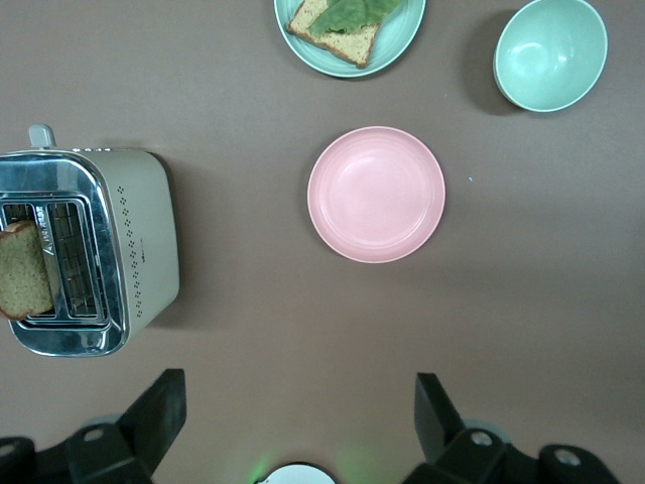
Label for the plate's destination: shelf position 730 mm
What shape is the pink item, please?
Round
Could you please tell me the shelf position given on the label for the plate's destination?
730 mm
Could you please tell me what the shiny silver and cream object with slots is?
A toaster
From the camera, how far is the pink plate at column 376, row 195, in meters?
0.587
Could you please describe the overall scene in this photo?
A plain greyish-brown surface is seen from above, with a toaster holding a slice of bread on the left and a pink plate near the middle. At the top are a light green plate with bread and a green leaf on it, and an empty light green bowl. Black gripper parts show along the bottom edge.
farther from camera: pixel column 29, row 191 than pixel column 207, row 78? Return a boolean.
false
